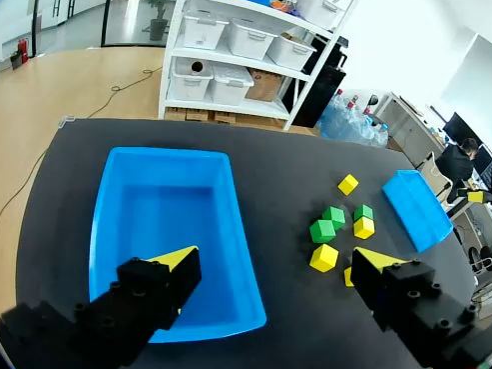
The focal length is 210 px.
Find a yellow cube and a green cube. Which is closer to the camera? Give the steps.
Yellow cube: at (323, 256), depth ≈ 29.5 cm
Green cube: at (321, 231), depth ≈ 32.8 cm
Depths: 29.5 < 32.8
Closer: yellow cube
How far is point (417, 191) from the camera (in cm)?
57.2
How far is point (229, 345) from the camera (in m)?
0.19
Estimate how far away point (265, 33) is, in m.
1.18
